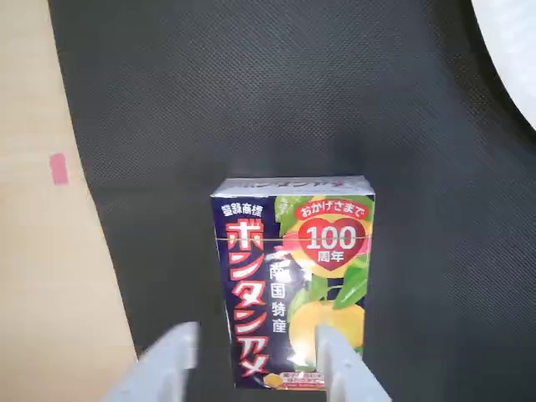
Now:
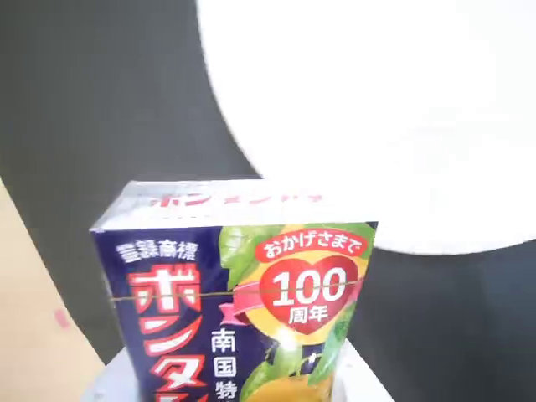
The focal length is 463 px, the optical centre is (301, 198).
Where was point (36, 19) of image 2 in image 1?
out of view
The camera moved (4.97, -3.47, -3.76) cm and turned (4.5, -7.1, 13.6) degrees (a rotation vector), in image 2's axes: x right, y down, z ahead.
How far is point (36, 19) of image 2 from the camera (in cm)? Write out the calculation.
In image 1: out of view, so can't triangulate
Depth by eye ≈ 15.7 cm
